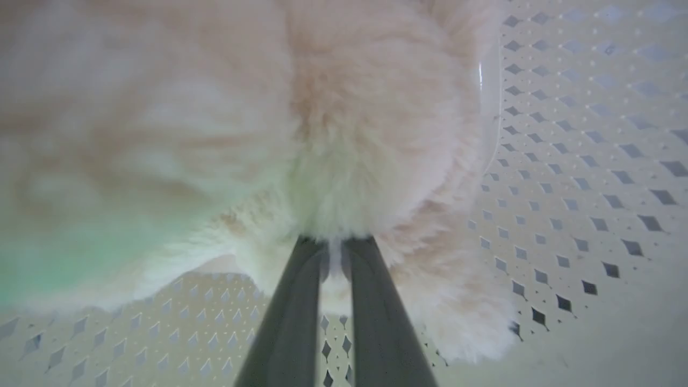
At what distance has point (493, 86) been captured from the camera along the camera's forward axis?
0.557 feet

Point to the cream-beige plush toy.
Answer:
(370,134)

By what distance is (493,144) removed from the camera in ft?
0.60

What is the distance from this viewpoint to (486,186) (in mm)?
180

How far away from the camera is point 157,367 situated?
0.483ft

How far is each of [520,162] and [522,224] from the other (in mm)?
40

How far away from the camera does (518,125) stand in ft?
0.54

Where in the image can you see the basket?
[591,187]

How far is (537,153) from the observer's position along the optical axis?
6.14 inches

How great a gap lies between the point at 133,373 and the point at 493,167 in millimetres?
251

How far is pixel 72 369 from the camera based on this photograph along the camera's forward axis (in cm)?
12.5

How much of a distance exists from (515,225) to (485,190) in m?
0.03

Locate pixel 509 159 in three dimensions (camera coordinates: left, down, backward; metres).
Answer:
(-0.112, -0.018, -0.172)

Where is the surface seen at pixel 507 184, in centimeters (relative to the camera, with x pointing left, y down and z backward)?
(-10.9, -0.2, -17.0)

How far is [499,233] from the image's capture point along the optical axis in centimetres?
16.4
